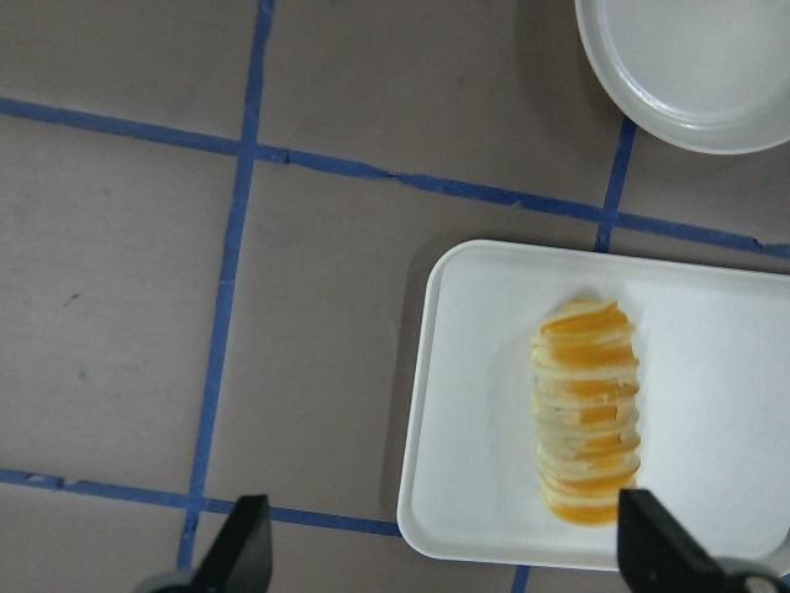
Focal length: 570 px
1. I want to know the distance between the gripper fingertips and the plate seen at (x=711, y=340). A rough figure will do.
306 millimeters.
